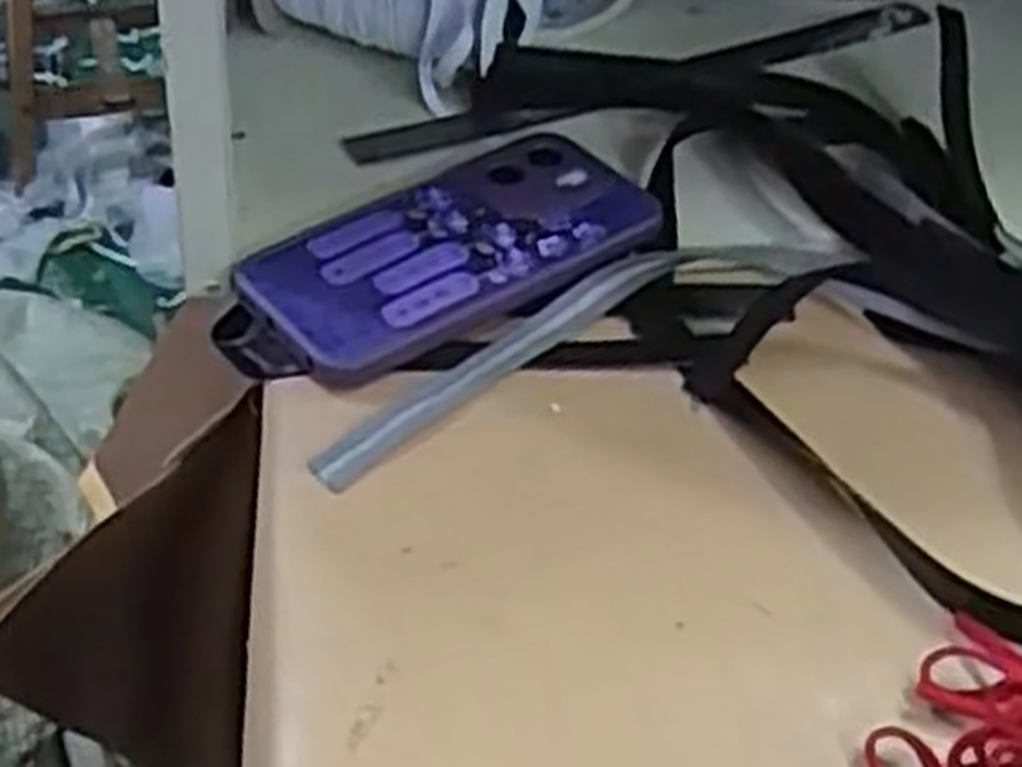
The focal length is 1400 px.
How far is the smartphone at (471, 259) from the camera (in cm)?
56.7
